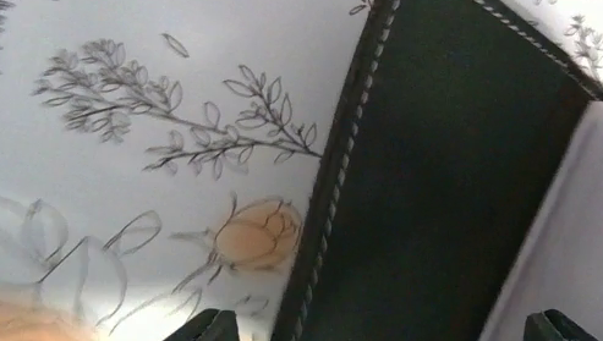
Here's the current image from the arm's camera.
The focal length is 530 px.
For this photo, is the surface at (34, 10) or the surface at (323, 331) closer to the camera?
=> surface at (34, 10)
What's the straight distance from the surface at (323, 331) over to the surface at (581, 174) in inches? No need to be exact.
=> 3
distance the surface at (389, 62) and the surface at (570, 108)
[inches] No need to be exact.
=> 2
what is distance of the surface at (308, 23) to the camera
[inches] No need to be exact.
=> 4
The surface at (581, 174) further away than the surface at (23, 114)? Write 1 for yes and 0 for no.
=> 1
